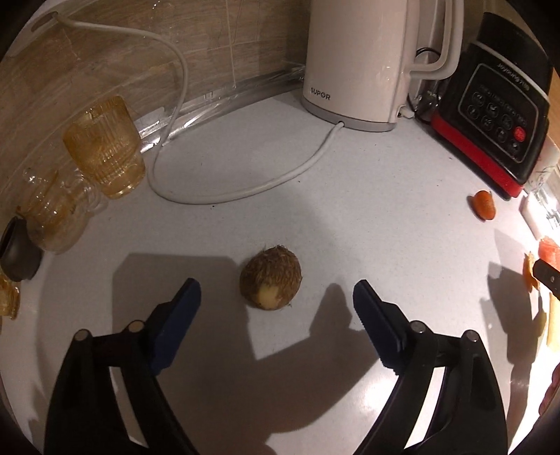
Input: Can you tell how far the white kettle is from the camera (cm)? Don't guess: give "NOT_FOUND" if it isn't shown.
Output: 16.7
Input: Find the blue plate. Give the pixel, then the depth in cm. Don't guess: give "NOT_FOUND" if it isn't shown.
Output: NOT_FOUND
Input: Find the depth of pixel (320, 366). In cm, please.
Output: 10.3
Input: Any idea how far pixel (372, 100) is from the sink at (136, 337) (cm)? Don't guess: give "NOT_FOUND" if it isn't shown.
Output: NOT_FOUND
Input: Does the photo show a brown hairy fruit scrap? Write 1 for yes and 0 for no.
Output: 1
